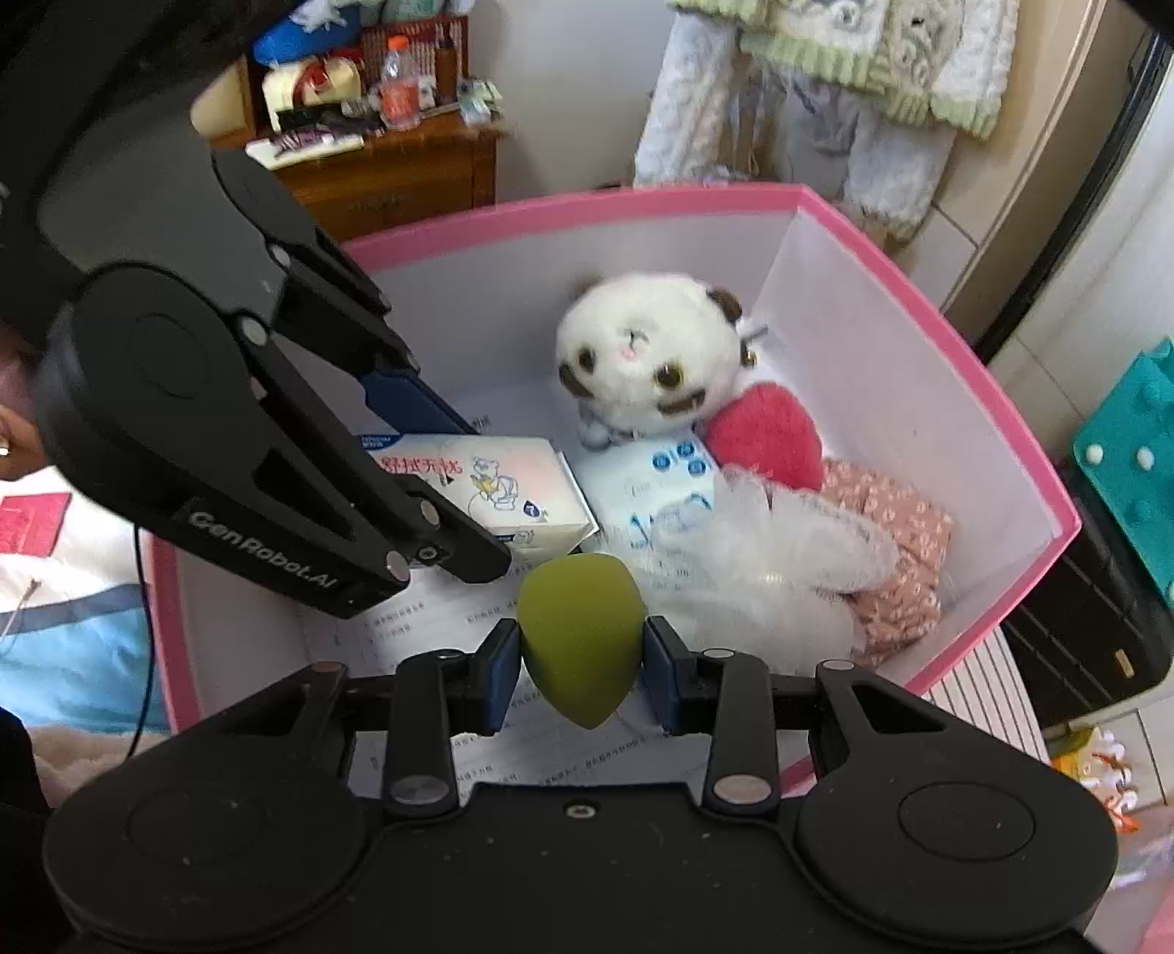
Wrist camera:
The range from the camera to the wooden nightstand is 79 centimetres.
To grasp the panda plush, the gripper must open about 7 centimetres.
